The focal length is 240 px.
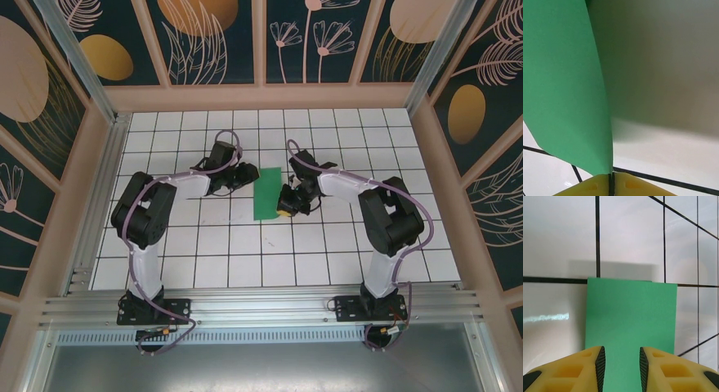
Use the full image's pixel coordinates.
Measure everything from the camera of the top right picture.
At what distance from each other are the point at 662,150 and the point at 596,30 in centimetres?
6.1

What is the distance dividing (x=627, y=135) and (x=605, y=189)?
0.04 m

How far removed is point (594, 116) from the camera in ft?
0.32

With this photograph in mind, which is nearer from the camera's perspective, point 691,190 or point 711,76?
point 711,76

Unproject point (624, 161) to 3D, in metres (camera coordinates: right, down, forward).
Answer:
(0.001, 0.034, 0.130)

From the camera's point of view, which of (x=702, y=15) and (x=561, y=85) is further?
(x=561, y=85)

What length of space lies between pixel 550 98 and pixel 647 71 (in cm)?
4.8

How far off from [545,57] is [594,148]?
0.05 meters

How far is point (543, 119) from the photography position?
5.02 inches

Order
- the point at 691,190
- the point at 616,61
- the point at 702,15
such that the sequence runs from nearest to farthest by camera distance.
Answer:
the point at 702,15 → the point at 616,61 → the point at 691,190

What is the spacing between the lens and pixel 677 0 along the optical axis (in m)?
0.07

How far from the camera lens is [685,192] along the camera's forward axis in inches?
4.71

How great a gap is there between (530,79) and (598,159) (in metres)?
0.05

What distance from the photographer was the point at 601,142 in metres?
0.10

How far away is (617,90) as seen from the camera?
10.5cm

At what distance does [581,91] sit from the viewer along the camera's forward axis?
0.308 feet

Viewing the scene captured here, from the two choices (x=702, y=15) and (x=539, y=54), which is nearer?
(x=702, y=15)

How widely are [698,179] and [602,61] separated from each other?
0.07 m

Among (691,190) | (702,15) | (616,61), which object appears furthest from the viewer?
(691,190)

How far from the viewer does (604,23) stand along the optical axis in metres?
0.09

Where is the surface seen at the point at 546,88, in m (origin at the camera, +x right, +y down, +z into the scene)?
(-0.035, -0.005, 0.109)

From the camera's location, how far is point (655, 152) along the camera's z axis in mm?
115

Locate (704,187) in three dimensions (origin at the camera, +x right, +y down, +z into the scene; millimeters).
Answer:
(38, 41, 112)
